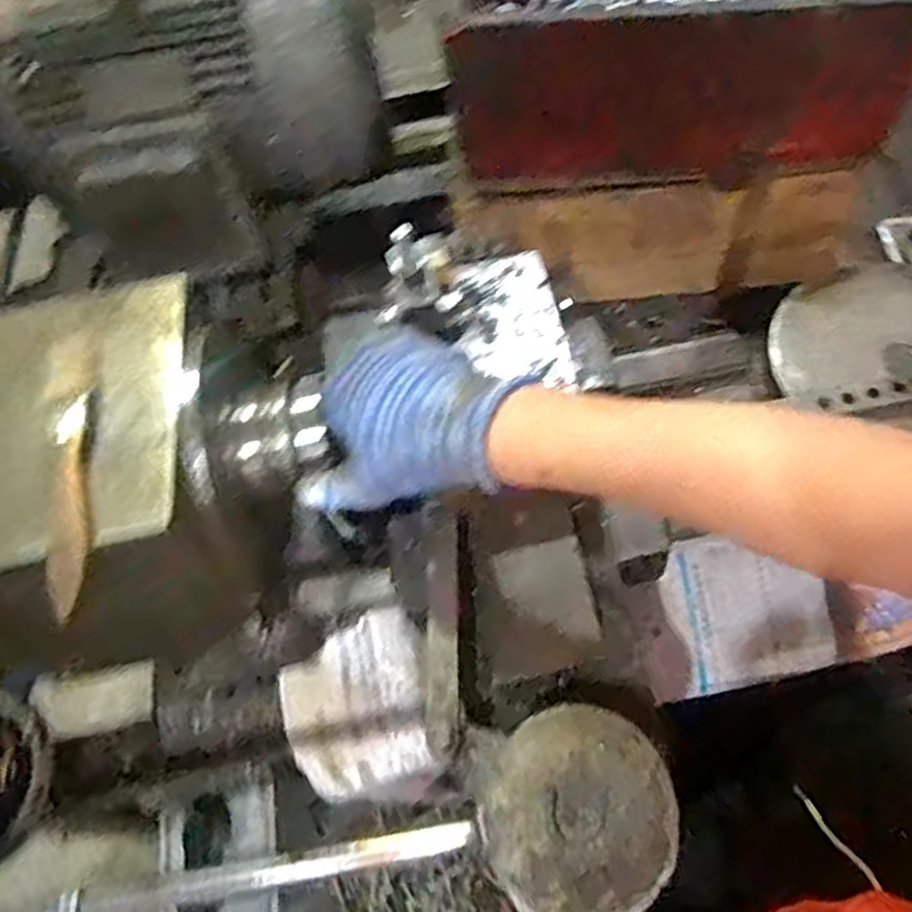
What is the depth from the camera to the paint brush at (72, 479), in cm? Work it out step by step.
Edges: (75, 338), (66, 625)
Physical size across the view ≈ 14.2 cm
Size in pixels = √((75 − 66)² + (625 − 338)²) = 287 px
Focal length ≈ 760 px
Distance from the camera = focal length × physical size / size in pixels = 760 × 14.2 / 287 = 37.6 cm
